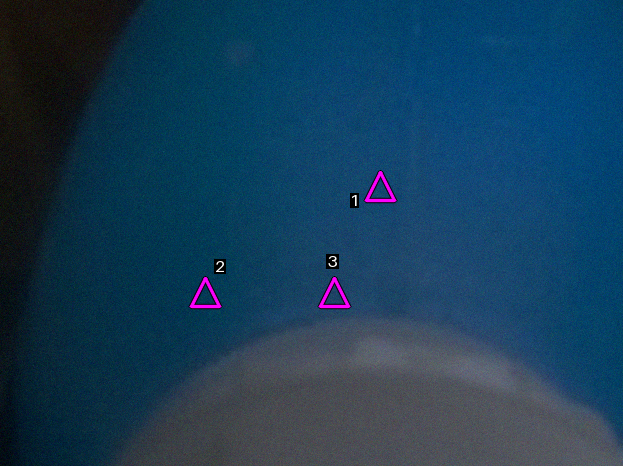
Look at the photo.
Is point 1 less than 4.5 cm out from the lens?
nope
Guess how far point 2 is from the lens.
approx. 6.9 cm
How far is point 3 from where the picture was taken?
approx. 6.8 cm
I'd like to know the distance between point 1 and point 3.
approx. 0.8 cm
